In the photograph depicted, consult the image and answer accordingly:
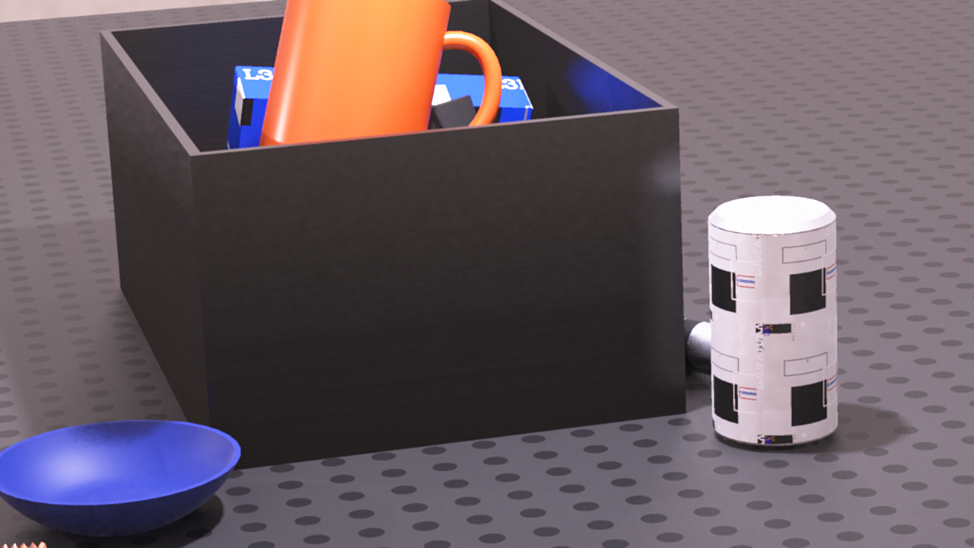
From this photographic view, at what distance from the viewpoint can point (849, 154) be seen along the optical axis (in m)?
2.06

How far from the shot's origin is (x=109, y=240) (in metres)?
1.91

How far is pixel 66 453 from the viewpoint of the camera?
1415mm

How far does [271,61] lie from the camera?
176.9 cm

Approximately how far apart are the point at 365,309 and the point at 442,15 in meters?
0.18

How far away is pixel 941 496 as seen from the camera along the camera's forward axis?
4.441 ft

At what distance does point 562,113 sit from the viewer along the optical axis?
5.410 feet

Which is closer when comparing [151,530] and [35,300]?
[151,530]

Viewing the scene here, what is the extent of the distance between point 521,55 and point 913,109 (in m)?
0.57

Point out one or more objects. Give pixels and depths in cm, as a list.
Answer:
- can (773,322): 140.6 cm
- bowl (116,475): 141.4 cm

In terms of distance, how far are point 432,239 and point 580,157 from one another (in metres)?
0.09

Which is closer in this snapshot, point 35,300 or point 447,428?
point 447,428

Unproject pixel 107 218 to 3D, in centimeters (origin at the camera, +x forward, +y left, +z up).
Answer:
(197.1, 27.3, 4.0)

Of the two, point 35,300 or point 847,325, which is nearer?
point 847,325

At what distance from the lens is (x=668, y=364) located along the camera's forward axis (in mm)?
1483

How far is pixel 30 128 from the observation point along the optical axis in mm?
2277

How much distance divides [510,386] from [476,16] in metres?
0.41

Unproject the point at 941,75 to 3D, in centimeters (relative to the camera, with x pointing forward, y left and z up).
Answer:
(232.5, -38.5, 16.8)
